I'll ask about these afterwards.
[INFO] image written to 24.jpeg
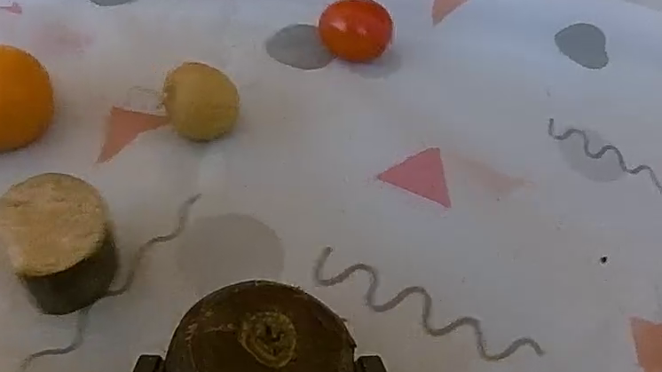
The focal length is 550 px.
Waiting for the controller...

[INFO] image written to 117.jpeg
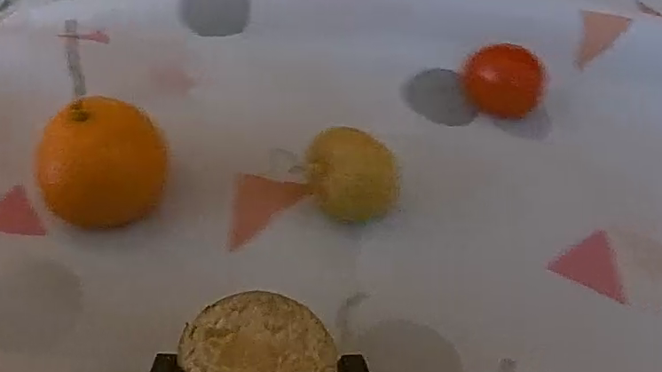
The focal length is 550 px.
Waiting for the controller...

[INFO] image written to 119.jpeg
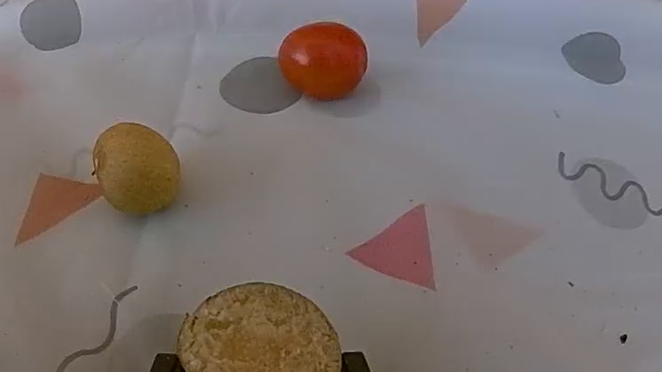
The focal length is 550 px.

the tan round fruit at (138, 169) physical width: 2.4 cm
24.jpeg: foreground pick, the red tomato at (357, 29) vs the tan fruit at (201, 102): The tan fruit
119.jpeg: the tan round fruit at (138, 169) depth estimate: 14.7 cm
